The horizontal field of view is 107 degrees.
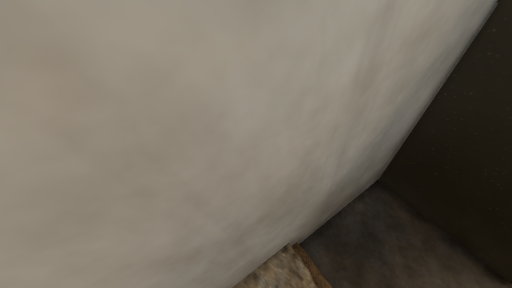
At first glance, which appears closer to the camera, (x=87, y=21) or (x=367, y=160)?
(x=87, y=21)

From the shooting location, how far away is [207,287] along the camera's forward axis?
44.2 centimetres

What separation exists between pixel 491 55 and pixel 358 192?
564 millimetres

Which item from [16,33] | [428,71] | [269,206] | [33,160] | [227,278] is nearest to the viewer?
[16,33]

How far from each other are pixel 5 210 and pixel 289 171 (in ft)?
0.918

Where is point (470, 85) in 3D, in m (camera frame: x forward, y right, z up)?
(0.443, 0.497, 0.136)

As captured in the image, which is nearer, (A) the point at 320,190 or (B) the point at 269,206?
(B) the point at 269,206

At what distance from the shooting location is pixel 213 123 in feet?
0.537

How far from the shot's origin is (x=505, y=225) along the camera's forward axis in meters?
0.532

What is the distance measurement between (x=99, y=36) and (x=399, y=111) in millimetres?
526

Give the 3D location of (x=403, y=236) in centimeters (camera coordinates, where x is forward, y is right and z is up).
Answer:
(72.8, 56.1, -35.2)

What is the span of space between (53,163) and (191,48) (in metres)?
0.109

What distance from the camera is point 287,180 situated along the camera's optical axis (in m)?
0.323

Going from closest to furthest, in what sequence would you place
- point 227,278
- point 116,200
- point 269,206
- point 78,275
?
point 116,200, point 78,275, point 269,206, point 227,278

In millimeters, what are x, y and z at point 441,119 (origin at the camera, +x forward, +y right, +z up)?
(530, 514, 68)

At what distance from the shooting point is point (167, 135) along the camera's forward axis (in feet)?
0.480

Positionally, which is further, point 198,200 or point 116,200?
point 198,200

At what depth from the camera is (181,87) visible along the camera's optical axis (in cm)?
13.0

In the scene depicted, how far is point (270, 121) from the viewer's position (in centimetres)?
20.4

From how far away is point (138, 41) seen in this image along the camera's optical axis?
103 mm

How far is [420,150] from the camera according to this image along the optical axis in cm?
62.7

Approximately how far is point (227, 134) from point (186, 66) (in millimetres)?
73

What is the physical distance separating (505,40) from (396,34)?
34.1 cm
